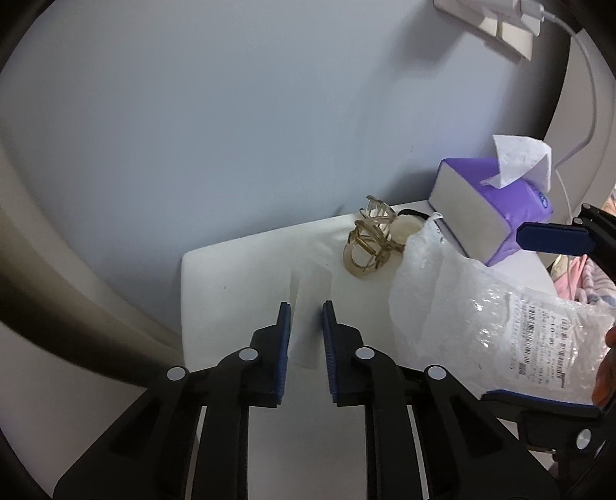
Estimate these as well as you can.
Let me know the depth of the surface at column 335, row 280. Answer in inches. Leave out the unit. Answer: 6.7
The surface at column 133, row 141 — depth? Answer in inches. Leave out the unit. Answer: 3.8
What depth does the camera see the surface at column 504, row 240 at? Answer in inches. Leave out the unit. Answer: 5.6
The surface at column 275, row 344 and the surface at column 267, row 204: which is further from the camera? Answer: surface at column 267, row 204
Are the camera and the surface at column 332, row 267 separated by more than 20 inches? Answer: No
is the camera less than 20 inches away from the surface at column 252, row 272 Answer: Yes
